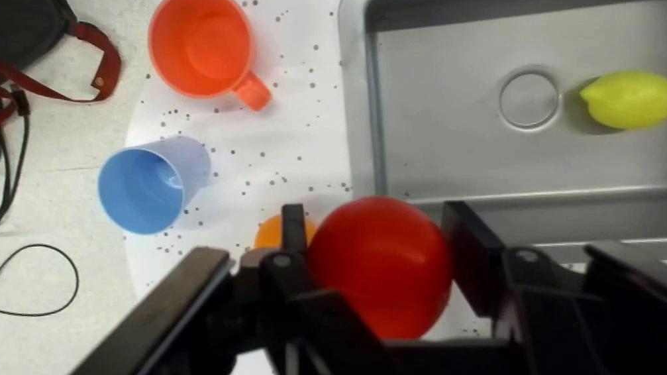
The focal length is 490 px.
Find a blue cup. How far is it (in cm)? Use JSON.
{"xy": [155, 183], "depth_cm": 28.7}
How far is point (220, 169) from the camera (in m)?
0.319
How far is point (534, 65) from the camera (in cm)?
32.7
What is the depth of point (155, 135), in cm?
32.0
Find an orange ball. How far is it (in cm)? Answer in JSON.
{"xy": [269, 233], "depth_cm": 29.6}
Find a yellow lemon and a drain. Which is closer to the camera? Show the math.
Yellow lemon: pixel (632, 100), depth ≈ 29.1 cm
Drain: pixel (528, 100), depth ≈ 33.2 cm
Compare the depths: 29.1 < 33.2
Closer to the camera: yellow lemon
